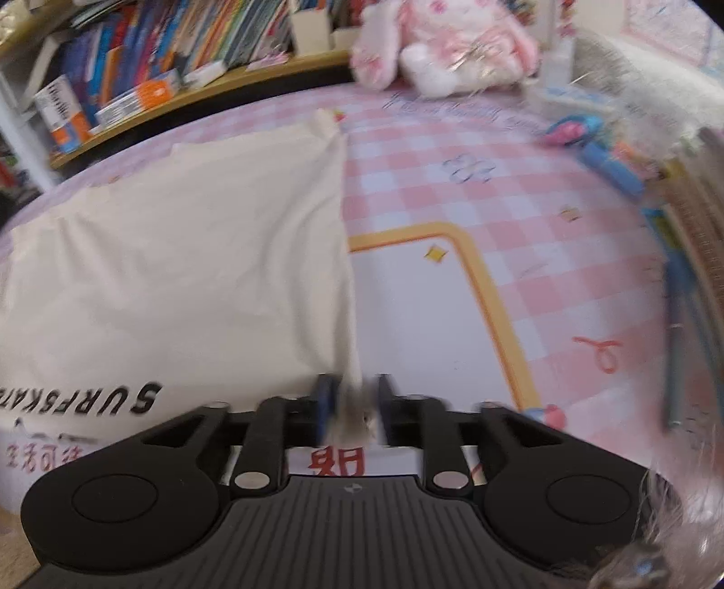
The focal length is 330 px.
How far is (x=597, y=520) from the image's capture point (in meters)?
0.037

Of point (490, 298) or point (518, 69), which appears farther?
point (518, 69)

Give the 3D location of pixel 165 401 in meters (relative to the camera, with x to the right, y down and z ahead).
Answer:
(-0.096, 0.052, 0.152)

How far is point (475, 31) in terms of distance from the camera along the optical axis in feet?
0.925

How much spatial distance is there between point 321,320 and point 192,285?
92mm

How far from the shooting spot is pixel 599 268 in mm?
193

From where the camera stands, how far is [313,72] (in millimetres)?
415

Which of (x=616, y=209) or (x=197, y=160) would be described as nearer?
(x=616, y=209)

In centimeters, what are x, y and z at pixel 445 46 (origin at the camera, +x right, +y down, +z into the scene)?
(11.0, -29.2, 29.5)

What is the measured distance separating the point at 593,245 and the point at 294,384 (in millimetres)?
231

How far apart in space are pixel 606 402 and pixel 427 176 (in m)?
0.216

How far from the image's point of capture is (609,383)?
0.151m

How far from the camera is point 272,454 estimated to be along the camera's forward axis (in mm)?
64

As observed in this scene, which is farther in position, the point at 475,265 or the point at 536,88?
the point at 536,88

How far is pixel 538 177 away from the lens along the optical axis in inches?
9.87

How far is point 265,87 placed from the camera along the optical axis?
1.411 feet

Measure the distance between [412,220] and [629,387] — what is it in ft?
0.618

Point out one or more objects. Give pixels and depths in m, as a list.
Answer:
- pink plush rabbit (445, 40): 0.290 m
